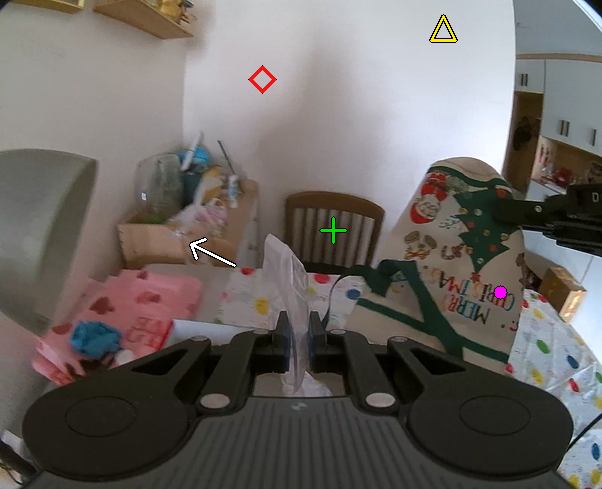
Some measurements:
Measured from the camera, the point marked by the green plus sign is 51.0 inches away.
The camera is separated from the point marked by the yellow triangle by 34.0 inches.
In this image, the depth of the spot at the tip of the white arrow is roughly 23.7 inches.
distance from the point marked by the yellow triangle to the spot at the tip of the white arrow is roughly 54.0 inches
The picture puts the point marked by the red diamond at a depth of 39.5 inches.
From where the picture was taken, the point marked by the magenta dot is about 6.4 inches away.
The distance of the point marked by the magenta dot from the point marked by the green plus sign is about 44.8 inches.
